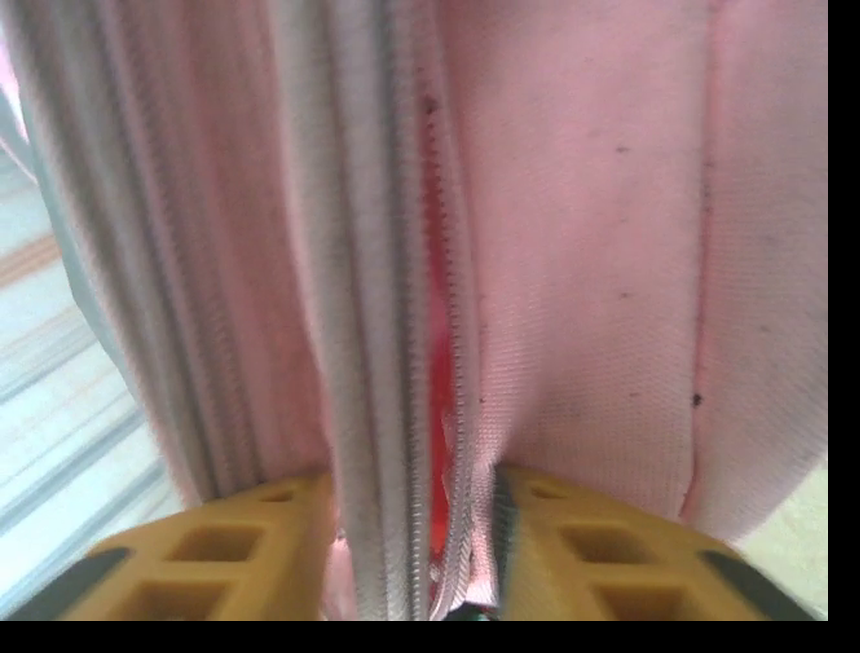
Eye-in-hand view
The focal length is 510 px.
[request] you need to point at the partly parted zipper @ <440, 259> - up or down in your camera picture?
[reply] Shift up.
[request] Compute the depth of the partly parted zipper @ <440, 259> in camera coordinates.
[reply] 3.0in, roughly.
